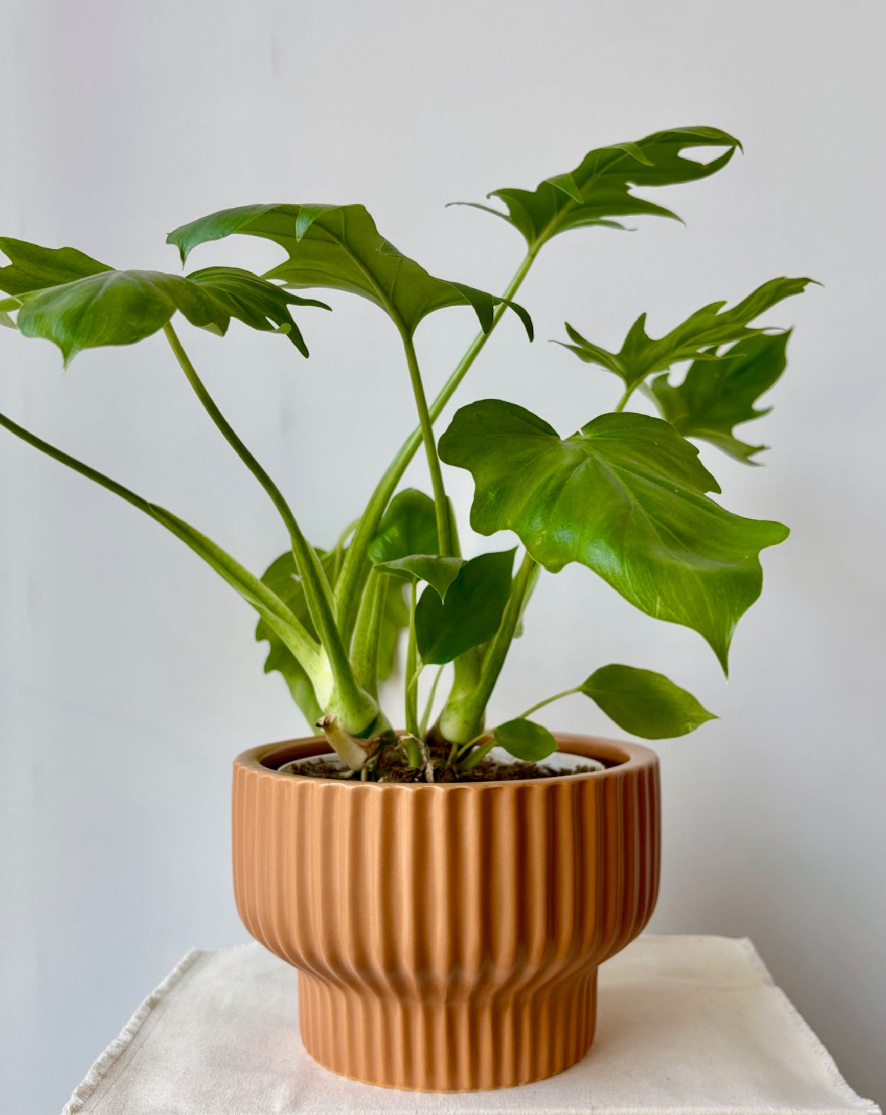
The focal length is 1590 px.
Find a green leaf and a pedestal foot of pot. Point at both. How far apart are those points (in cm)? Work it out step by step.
Green leaf: pixel (343, 259), depth: about 64.4 cm
Pedestal foot of pot: pixel (448, 1035), depth: about 65.7 cm
Difference across the image: about 32.2 cm
Depth difference = 65.7 - 64.4 = 1.3 cm
Total distance = sqrt(difference across the image^2 + depth difference^2) = sqrt(32.2^2 + 1.3^2) = 32.2 cm
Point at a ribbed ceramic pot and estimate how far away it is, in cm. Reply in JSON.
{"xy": [447, 909], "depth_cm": 62.2}
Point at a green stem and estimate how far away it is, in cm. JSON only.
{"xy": [307, 565], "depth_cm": 66.3}
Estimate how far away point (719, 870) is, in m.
0.90
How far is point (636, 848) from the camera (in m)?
0.66
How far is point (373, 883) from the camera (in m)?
0.62
